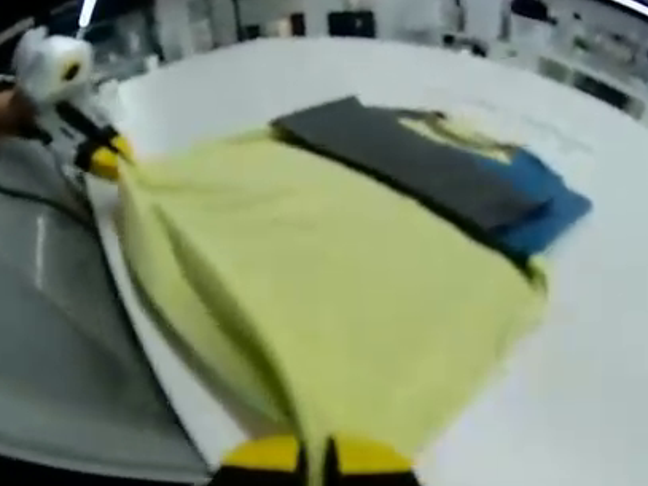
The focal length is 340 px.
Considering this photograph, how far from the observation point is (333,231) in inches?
8.90

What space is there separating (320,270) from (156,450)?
0.134 m

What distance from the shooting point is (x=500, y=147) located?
339 mm

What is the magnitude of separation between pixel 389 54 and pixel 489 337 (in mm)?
905

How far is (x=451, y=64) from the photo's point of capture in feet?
2.382

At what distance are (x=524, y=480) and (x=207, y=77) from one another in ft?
3.454

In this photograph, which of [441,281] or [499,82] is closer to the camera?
[441,281]

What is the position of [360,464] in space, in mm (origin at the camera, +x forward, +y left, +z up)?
(83, -12, -64)

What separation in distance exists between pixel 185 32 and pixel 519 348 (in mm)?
6012

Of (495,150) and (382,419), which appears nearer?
(382,419)

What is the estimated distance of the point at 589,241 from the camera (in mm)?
216

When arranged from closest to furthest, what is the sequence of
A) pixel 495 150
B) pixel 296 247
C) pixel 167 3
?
pixel 296 247, pixel 495 150, pixel 167 3

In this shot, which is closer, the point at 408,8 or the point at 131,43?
the point at 408,8

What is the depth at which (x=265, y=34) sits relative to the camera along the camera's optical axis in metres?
4.541

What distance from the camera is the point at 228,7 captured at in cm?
436.9

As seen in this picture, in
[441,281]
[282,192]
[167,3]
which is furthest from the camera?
[167,3]

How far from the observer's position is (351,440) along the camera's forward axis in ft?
0.318

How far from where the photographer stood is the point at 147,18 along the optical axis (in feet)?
12.888

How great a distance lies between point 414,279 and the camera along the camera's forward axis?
188 millimetres

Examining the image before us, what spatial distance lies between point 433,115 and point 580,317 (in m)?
0.324

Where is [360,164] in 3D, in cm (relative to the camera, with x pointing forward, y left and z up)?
(30.6, -3.4, 7.3)

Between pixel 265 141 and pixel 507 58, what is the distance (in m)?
2.337

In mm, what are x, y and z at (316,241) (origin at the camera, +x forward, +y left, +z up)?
(218, 5, 1)
